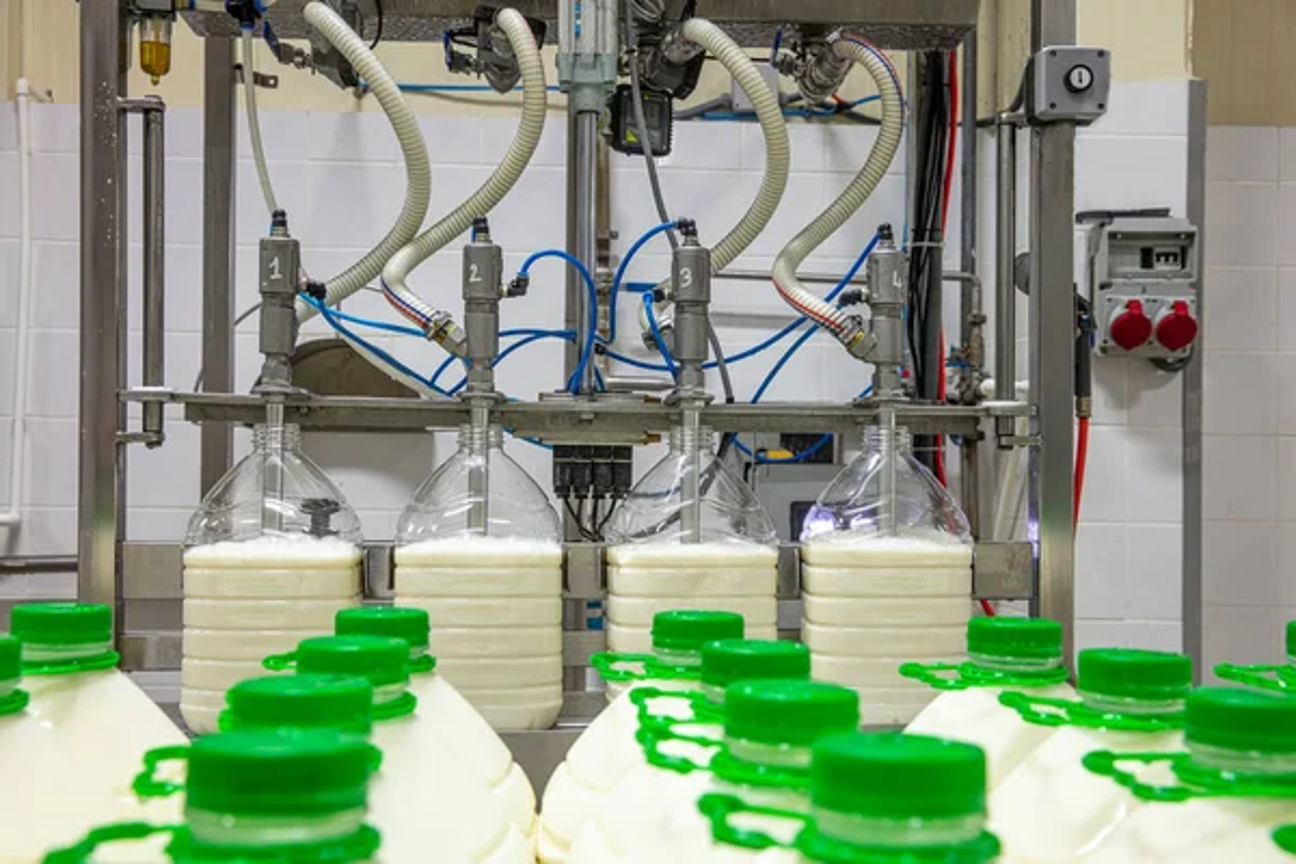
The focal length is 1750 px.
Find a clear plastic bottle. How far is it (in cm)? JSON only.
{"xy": [262, 569], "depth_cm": 167.1}
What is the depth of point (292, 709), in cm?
113.0
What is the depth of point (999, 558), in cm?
182.5
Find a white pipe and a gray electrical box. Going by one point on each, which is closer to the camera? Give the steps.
White pipe: at (772, 147), depth: about 194.7 cm
Gray electrical box: at (1145, 288), depth: about 261.9 cm
Comparison: 194.7 < 261.9
Answer: white pipe
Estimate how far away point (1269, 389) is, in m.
2.724
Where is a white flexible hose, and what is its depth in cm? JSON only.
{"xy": [849, 193], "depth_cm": 201.0}
